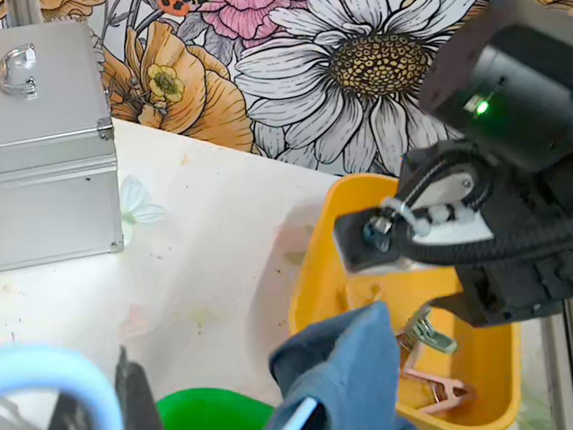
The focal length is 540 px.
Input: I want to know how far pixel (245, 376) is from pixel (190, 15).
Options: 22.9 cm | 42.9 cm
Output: 42.9 cm
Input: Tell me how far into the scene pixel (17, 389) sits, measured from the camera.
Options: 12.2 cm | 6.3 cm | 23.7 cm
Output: 6.3 cm
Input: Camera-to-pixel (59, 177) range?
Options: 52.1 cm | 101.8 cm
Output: 52.1 cm
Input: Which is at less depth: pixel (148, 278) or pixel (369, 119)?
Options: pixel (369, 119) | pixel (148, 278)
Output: pixel (148, 278)
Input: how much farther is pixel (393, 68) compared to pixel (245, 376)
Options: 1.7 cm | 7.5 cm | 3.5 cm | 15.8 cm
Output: 15.8 cm
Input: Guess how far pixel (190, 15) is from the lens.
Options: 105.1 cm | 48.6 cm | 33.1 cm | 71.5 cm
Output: 71.5 cm
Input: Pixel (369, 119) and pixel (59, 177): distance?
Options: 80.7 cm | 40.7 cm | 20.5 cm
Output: 40.7 cm
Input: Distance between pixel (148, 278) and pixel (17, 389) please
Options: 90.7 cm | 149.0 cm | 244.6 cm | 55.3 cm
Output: 55.3 cm
